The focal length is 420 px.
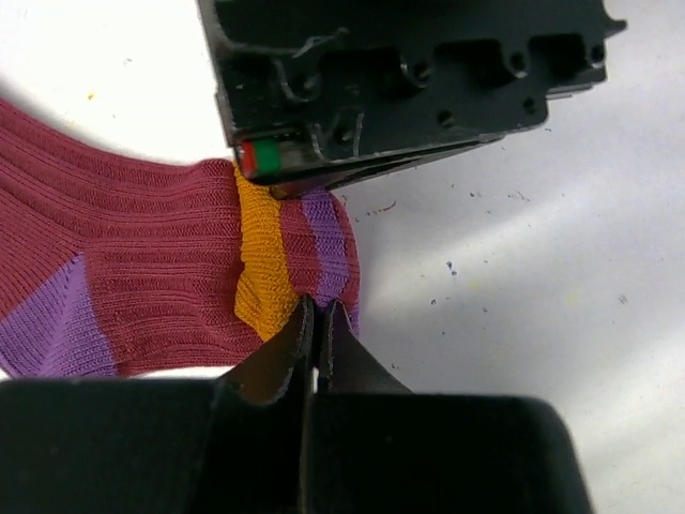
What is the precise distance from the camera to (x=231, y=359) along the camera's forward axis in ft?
0.531

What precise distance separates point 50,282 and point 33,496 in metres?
0.161

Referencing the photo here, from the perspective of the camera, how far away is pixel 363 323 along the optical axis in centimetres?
17.1

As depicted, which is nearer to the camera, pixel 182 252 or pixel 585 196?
pixel 182 252

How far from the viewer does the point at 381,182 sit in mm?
179

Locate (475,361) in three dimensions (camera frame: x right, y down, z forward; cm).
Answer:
(5.5, 4.2, 17.1)

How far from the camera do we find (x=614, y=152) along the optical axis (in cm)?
18.6

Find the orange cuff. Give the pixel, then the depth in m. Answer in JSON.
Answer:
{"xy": [262, 274], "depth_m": 0.149}

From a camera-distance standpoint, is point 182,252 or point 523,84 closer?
point 523,84

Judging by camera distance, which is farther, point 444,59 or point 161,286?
point 161,286

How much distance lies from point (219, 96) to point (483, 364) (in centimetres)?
14.9

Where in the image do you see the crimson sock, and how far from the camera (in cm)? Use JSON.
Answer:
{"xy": [140, 277], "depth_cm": 15.9}

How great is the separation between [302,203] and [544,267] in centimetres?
10.7

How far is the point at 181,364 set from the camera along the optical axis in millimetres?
162

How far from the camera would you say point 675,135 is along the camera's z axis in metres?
0.188

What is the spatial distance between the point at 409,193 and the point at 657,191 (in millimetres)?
112

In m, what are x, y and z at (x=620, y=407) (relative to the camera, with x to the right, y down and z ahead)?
(0.116, 0.061, 0.171)

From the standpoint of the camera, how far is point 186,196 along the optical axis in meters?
0.165

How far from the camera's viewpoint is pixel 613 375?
0.567 feet
